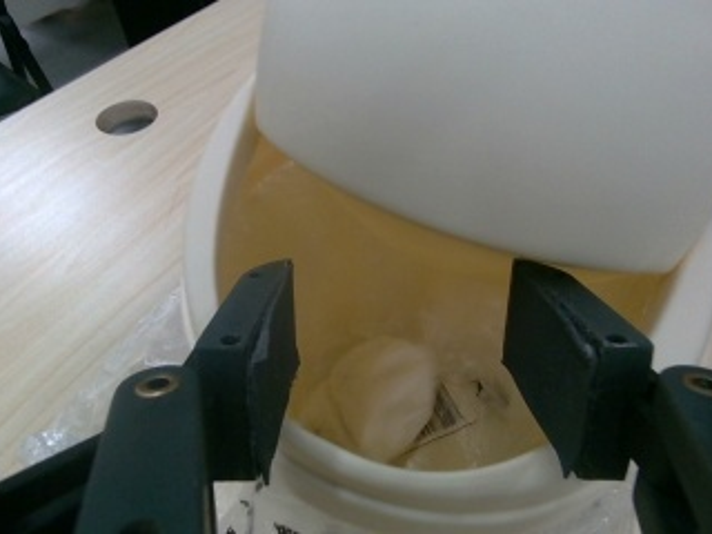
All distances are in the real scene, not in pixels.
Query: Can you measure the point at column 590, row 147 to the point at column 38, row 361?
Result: 28.7 cm
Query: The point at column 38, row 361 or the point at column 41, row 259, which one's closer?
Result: the point at column 38, row 361
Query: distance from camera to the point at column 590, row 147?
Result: 10.4 cm
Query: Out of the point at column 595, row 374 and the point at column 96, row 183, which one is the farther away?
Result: the point at column 96, row 183
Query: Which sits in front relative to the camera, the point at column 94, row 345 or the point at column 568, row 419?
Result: the point at column 568, row 419
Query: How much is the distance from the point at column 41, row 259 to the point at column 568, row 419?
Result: 33.1 cm
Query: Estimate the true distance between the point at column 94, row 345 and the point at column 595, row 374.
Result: 27.1 cm
